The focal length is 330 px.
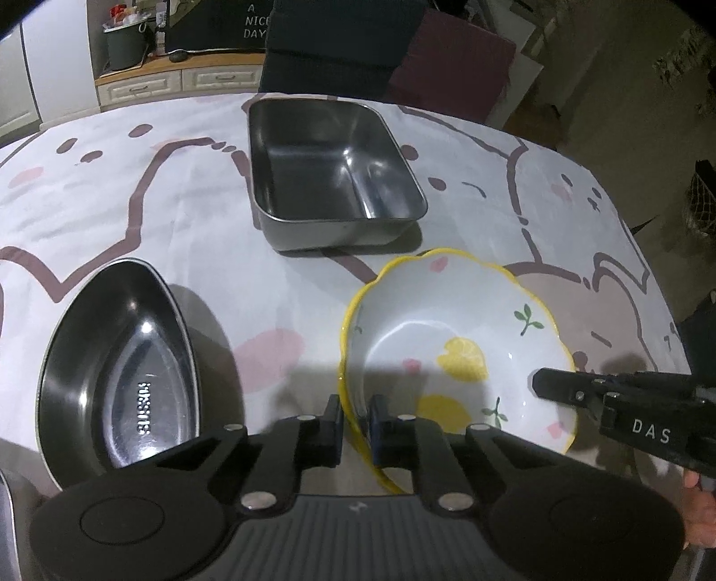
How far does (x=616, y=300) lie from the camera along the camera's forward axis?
302 mm

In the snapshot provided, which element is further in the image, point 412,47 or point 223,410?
point 412,47

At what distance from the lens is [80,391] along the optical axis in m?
0.125

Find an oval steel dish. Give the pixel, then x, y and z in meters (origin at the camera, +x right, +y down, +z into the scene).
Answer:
(120, 371), at (-0.130, 0.025, 0.149)

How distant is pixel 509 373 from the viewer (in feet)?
0.659

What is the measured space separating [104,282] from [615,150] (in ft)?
9.466

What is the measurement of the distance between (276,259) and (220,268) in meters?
0.036

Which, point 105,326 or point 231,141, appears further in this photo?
point 231,141

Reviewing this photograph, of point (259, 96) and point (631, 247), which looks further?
point (631, 247)

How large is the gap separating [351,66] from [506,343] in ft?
3.068

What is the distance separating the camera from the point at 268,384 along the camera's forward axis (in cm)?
17.3

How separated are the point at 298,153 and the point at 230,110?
0.099m

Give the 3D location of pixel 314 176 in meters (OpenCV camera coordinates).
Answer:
(-0.034, -0.120, 0.247)

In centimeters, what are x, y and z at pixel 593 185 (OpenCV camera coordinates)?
(40.0, -23.9, 42.3)

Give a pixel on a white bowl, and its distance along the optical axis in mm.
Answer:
(447,322), 206 mm

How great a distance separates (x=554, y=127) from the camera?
6.730 ft

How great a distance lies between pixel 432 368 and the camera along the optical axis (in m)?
0.193

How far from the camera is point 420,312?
20.0cm

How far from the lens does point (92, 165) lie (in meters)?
0.197

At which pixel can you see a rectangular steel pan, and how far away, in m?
[331, 165], 0.258 m
